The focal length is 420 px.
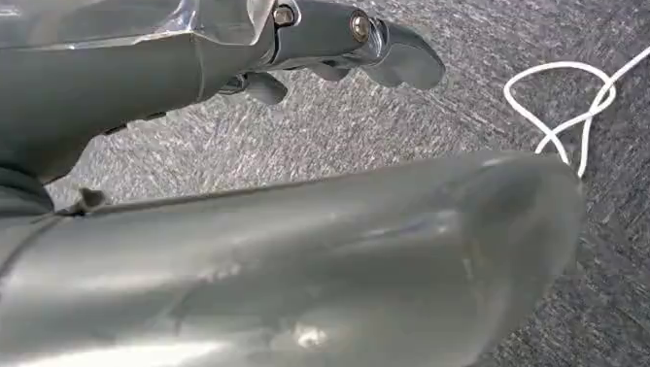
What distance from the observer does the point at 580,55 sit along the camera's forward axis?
23.05 inches

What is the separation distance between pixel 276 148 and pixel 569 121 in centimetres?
51.1

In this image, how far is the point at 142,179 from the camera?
101.5 cm

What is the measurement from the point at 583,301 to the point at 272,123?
612 millimetres

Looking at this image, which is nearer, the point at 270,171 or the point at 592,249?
the point at 592,249

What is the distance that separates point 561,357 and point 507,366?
0.257 ft

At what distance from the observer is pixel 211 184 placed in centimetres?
91.2

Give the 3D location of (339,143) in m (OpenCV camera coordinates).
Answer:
(0.027, -0.074, 0.766)

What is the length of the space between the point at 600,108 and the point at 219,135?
2.283 ft

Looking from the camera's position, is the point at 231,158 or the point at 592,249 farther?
the point at 231,158

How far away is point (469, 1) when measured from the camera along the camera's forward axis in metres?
0.655

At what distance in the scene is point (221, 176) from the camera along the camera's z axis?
89.9 centimetres

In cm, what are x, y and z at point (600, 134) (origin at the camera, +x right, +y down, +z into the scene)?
(39.0, -6.9, 57.2)

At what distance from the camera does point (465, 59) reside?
2.167 feet

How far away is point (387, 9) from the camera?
719mm

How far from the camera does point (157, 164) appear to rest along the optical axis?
3.243ft

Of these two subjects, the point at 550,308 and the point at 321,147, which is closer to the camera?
the point at 550,308

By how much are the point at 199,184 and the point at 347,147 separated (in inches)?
14.45

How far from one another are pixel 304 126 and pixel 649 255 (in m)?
0.581

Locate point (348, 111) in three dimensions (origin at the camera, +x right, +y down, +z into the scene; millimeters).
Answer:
(43, -132, 757)

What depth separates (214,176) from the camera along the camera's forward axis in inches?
35.72
